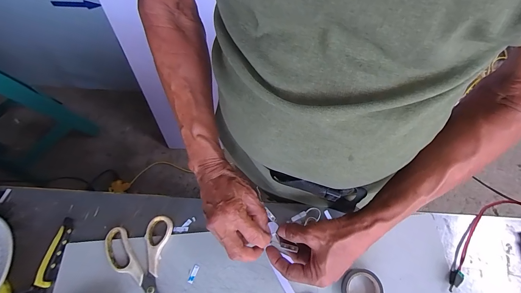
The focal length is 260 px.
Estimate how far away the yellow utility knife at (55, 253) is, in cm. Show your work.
Opposite edges: (69, 217), (40, 288)
Physical size across the view ≈ 12.3 cm
Size in pixels = √((69 - 40)² + (288 - 217)²) = 77 px
Depth = focal length × physical size / size in pixels = 260 × 12.3 / 77 = 41.5 cm
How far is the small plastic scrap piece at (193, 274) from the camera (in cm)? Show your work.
Opposite edges: (197, 264), (189, 283)
Physical size across the view ≈ 3.2 cm
Size in pixels = √((197 - 189)² + (283 - 264)²) = 21 px
Depth = focal length × physical size / size in pixels = 260 × 3.2 / 21 = 39.6 cm
